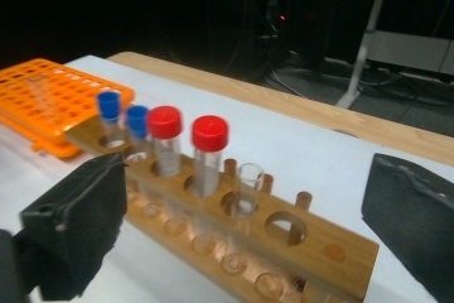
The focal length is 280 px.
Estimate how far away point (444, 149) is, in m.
0.35
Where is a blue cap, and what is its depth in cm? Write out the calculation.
Pixel: (138, 110)
Edge pixels: (137, 105), (137, 138)
Size in pixels = 138 - 105 = 33 px
Real size: about 2.2 cm
Distance from the camera = focal length * real size / size in pixels = 280 * 2.2 / 33 = 18.7 cm
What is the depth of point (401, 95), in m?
1.63
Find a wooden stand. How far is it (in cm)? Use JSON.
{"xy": [279, 255], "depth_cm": 14.0}
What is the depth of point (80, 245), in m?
0.06
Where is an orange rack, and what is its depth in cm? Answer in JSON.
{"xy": [37, 95], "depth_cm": 28.5}
